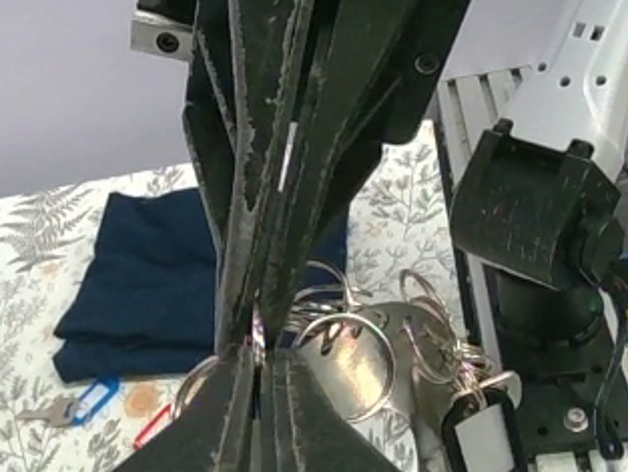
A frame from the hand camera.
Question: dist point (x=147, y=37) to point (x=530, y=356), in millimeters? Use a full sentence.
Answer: As the crow flies, point (x=147, y=37) to point (x=530, y=356) is 373 mm.

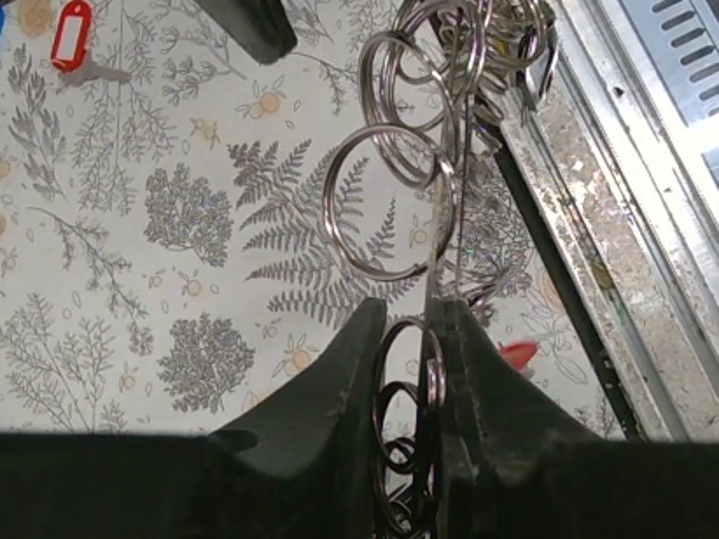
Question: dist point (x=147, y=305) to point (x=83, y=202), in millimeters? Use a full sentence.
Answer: As the crow flies, point (x=147, y=305) to point (x=83, y=202) is 82 mm.

